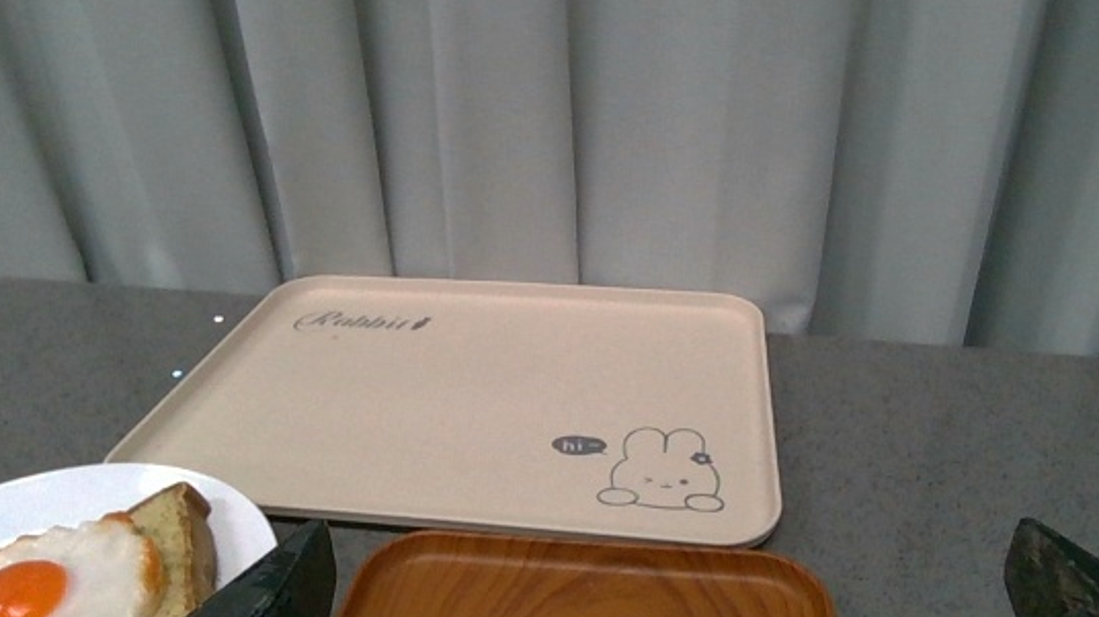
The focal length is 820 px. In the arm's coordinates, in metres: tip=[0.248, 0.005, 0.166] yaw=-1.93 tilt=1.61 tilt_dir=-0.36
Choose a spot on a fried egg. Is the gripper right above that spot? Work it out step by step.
Fried egg: at (64, 601)
Where the gripper would land: below the picture
Offset right in the picture ≈ -0.230 m
Offset up in the picture ≈ 0.169 m
Picture right, in the arm's axes = (cos(yaw), sin(yaw)) = (cos(-1.93), sin(-1.93)) = (-0.352, -0.936)
Picture up, in the arm's axes = (-sin(yaw), cos(yaw)) = (0.936, -0.352)
Move = offset right × picture right + offset up × picture up = -0.230 × (-0.352, -0.936) + 0.169 × (0.936, -0.352) = (0.239, 0.156) m
Target = tip + move = (0.248, 0.005) + (0.239, 0.156) = (0.487, 0.161) m
Distance to move = √(0.239² + 0.156²) = 0.285 m
Lined up (within 0.02 m)? 0.285 ≥ 0.02, so no
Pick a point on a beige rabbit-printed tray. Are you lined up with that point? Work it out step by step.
Beige rabbit-printed tray: at (411, 402)
Where the gripper would land: below the picture
Offset right in the picture ≈ -0.129 m
Offset up in the picture ≈ 0.368 m
Picture right, in the arm's axes = (cos(yaw), sin(yaw)) = (cos(-1.93), sin(-1.93)) = (-0.352, -0.936)
Picture up, in the arm's axes = (-sin(yaw), cos(yaw)) = (0.936, -0.352)
Move = offset right × picture right + offset up × picture up = -0.129 × (-0.352, -0.936) + 0.368 × (0.936, -0.352) = (0.390, -0.009) m
Target = tip + move = (0.248, 0.005) + (0.390, -0.009) = (0.638, -0.004) m
Distance to move = √(0.390² + (-0.009)²) = 0.390 m
Lined up (within 0.02 m)? 0.390 ≥ 0.02, so no
